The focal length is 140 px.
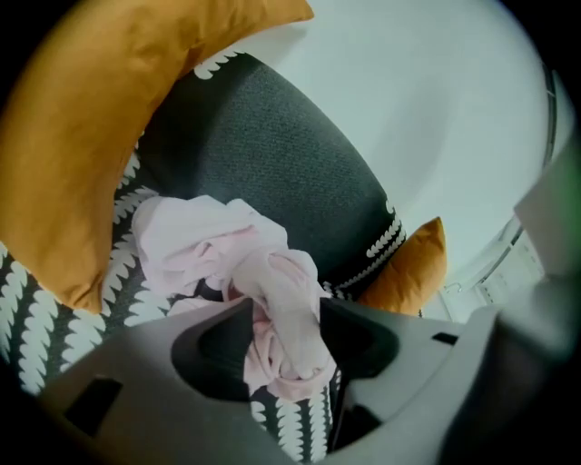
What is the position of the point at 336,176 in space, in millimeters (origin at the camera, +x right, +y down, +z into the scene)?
(79, -98, 222)

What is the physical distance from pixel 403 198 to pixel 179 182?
0.519m

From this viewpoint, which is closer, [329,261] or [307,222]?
[307,222]

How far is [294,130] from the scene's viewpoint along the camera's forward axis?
0.174 meters

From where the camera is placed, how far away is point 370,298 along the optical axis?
288 mm

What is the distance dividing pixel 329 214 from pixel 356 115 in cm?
20.7

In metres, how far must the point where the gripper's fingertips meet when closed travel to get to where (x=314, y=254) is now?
0.206

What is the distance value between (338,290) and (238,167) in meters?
0.440

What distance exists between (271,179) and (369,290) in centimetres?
34.2

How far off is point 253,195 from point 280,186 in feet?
0.152

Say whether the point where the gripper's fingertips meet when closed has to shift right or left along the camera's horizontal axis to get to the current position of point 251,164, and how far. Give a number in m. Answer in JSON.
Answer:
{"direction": "left", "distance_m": 0.067}

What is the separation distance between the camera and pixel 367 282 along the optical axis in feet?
1.301

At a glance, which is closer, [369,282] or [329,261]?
[329,261]

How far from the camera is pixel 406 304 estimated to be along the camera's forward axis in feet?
0.768

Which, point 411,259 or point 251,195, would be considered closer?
point 251,195

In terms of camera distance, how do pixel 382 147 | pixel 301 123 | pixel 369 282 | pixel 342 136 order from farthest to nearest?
1. pixel 369 282
2. pixel 382 147
3. pixel 342 136
4. pixel 301 123

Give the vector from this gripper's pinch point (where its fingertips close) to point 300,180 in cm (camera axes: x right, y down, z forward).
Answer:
(0.8, -13.9, 10.4)

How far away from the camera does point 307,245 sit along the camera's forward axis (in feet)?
0.953

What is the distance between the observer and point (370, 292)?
297 millimetres

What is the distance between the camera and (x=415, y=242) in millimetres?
250

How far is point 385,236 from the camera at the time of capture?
1.051 feet

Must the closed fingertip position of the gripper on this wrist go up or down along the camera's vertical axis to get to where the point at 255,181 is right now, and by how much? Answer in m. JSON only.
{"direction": "up", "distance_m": 0.133}

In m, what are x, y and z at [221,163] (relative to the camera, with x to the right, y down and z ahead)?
(-0.103, -0.103, 0.176)

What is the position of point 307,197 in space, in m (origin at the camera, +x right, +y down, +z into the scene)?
(0.028, -0.061, 0.231)

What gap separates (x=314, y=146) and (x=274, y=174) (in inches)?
3.04

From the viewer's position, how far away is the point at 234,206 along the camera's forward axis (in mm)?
203

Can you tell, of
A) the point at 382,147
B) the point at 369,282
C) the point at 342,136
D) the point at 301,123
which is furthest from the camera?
the point at 369,282
